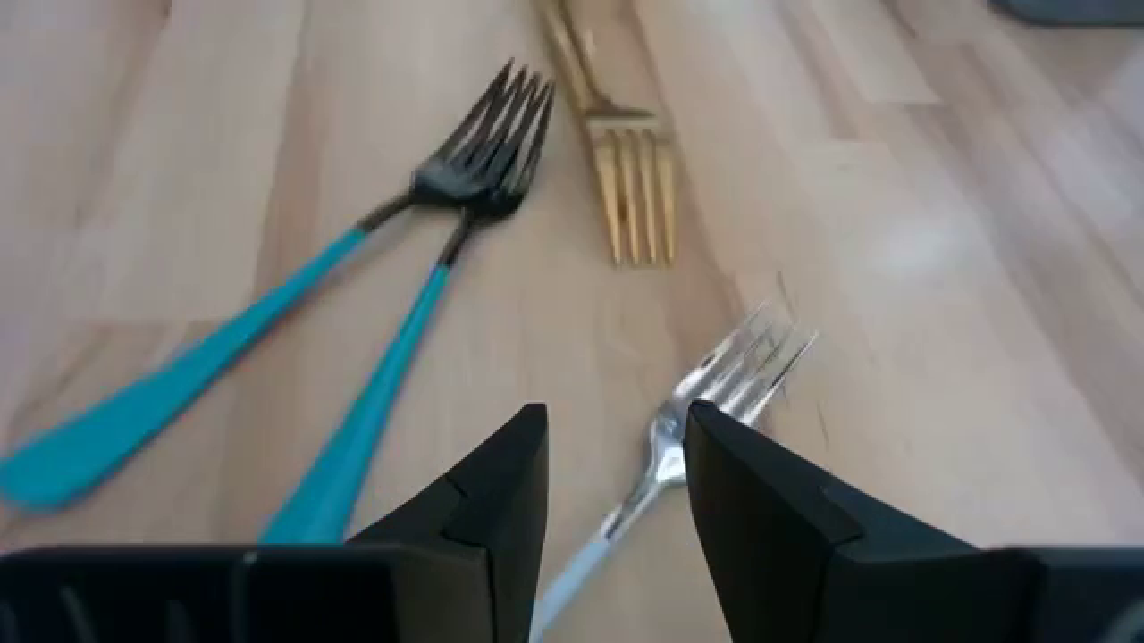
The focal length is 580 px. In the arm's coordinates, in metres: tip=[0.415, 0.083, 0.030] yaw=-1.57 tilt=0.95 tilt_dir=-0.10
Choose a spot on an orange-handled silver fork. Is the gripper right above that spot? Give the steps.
Orange-handled silver fork: at (748, 365)
Going straight down, the gripper lands at: (590, 488)
Error right in the image ≈ 0.047 m
Error up in the image ≈ 0.038 m
Image right, in the arm's axes = (cos(yaw), sin(yaw)) = (cos(-1.57), sin(-1.57)) = (0.001, -1.000)
Image up, in the arm's axes = (-sin(yaw), cos(yaw)) = (1.000, 0.001)
Move = error right · image right + error up · image up = 0.047 · (0.001, -1.000) + 0.038 · (1.000, 0.001) = (0.038, -0.047) m
Goal = tip + move = (0.415, 0.083) + (0.038, -0.047) = (0.453, 0.036) m
Length of the move = √(0.038² + (-0.047)²) = 0.060 m
Lined up (within 0.02 m)? 0.060 ≥ 0.02, so no
